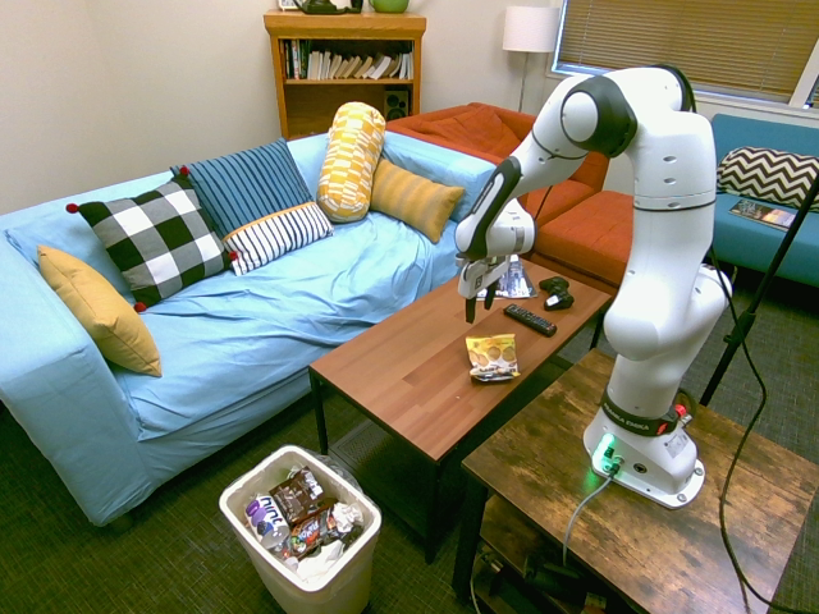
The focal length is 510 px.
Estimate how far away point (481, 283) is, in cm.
123.1
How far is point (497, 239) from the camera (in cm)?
105.7
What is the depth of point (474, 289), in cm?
120.9
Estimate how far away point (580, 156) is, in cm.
88.7
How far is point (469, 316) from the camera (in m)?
1.295
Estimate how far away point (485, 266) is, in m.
1.213
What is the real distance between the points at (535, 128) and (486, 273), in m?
0.423
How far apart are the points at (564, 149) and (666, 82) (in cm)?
17.9
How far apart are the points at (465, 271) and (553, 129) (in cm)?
40.5
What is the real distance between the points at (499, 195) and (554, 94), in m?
0.197
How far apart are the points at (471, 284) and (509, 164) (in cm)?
33.7
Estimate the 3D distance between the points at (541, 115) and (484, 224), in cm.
23.0
